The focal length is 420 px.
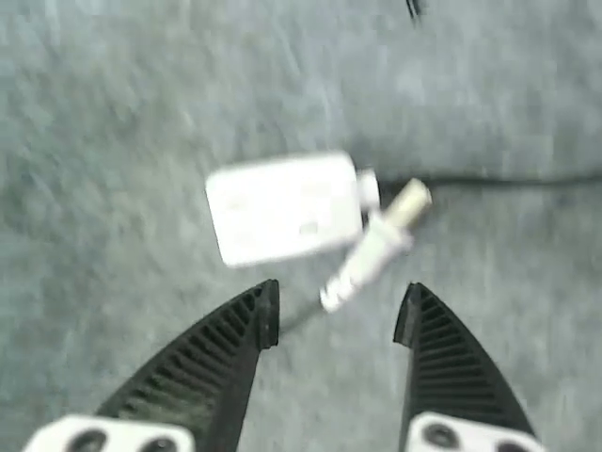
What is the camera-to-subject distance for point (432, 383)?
0.089m

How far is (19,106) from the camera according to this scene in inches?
6.00

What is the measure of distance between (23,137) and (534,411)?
9.01 inches

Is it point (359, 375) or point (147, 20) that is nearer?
point (147, 20)

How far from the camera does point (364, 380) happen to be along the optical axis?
178 mm

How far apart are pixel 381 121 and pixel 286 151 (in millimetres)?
35

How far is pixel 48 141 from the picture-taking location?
0.156 metres

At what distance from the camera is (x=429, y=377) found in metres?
0.091

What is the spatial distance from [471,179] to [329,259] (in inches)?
2.35

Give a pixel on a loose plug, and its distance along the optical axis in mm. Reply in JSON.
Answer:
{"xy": [372, 250], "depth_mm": 150}

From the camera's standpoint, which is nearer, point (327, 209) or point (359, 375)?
point (327, 209)

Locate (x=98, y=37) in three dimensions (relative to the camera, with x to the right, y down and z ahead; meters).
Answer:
(-0.072, -0.065, 0.145)

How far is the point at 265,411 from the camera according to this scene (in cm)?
18.4

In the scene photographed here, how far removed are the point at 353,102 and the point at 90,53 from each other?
0.092m

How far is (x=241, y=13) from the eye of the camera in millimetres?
142

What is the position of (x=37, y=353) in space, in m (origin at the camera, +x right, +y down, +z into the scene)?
(-0.115, 0.054, 0.180)

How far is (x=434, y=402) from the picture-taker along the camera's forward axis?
8.4 cm
